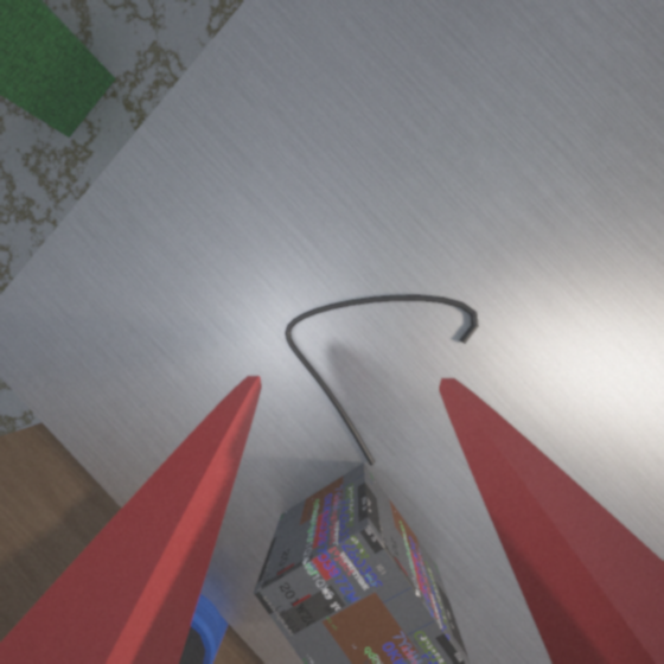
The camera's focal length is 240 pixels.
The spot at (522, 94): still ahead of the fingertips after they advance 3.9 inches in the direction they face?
Yes.
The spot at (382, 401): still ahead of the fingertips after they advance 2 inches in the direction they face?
Yes.
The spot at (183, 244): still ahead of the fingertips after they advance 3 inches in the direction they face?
Yes.
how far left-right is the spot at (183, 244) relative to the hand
16.9 centimetres to the left.
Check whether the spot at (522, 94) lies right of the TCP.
Yes.
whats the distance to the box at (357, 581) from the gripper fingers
16.1 centimetres.
